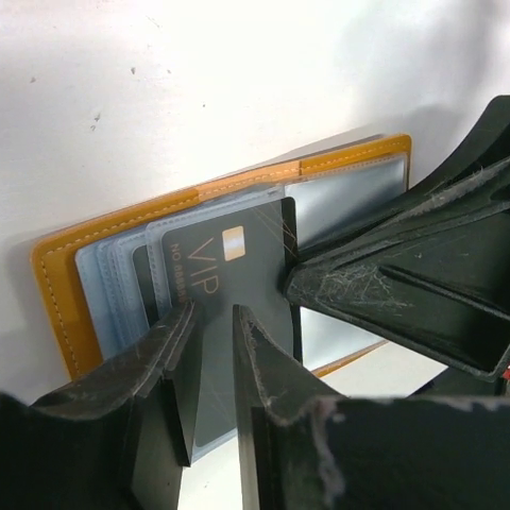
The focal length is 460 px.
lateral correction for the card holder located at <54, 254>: left
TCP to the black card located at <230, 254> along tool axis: 2.0 centimetres
